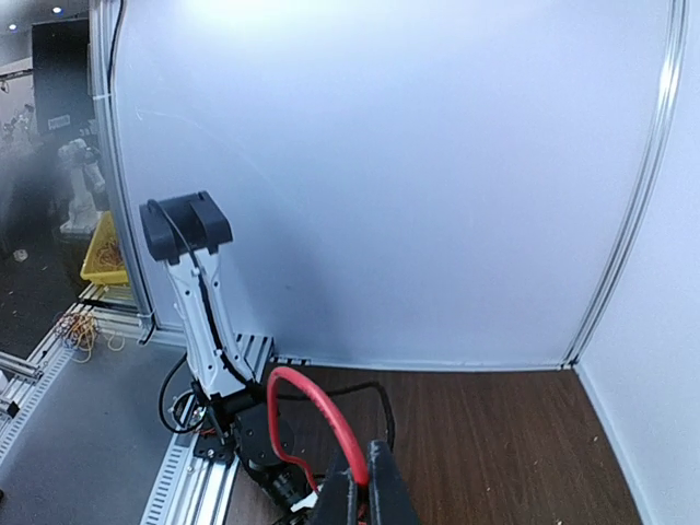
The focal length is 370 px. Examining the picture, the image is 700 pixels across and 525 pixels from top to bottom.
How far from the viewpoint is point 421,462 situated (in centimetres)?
55.4

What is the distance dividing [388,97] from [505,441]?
0.62 m

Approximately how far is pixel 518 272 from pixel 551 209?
0.470 ft

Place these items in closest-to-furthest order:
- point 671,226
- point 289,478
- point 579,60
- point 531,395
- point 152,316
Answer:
1. point 289,478
2. point 579,60
3. point 671,226
4. point 531,395
5. point 152,316

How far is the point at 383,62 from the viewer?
0.50 m

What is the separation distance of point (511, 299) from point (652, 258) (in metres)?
0.31

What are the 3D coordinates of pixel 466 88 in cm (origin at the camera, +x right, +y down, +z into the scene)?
(17.3, -26.7, 51.7)

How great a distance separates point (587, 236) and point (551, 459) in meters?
0.43

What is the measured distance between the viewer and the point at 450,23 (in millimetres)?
466

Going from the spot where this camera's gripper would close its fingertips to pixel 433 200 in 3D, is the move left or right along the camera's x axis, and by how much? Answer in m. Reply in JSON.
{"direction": "right", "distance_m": 0.132}

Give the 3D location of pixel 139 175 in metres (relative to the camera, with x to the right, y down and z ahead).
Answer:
(-0.403, -0.158, 0.602)

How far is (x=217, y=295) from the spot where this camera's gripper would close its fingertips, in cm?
33.6

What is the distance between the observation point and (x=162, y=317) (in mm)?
766

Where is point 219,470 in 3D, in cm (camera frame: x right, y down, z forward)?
(-22.0, 34.1, 50.7)

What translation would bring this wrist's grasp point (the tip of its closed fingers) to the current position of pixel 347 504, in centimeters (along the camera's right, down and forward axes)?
(-0.3, -0.6, -2.9)

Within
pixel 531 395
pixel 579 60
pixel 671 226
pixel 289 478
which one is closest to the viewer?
pixel 289 478

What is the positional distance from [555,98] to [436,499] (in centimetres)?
67.5

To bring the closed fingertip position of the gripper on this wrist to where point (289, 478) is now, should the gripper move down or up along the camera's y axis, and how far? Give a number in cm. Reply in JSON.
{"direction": "down", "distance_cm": 20.3}

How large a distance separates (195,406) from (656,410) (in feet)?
2.81

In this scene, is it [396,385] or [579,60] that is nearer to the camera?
[579,60]

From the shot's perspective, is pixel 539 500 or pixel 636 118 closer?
pixel 539 500

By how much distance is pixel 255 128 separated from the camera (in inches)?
22.04

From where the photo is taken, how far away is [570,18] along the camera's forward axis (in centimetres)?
43.9

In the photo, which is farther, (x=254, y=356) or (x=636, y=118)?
(x=254, y=356)

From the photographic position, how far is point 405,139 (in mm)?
565

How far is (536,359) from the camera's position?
0.80 meters

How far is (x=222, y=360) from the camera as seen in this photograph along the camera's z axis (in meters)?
0.40
